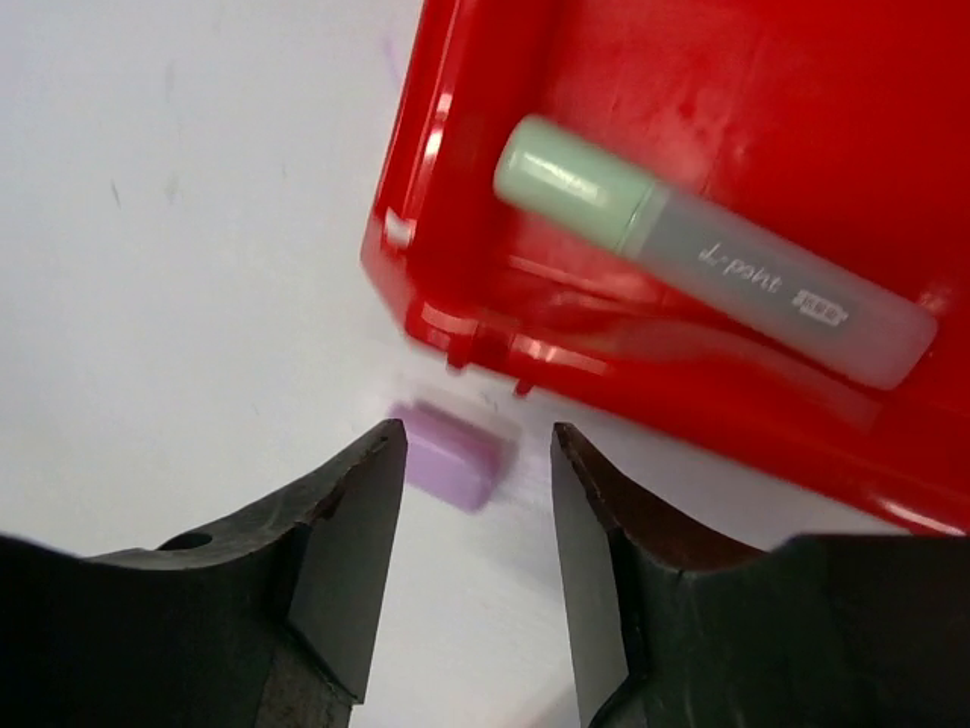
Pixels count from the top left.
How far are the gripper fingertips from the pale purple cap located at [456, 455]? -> Around 35 mm, I'd say.
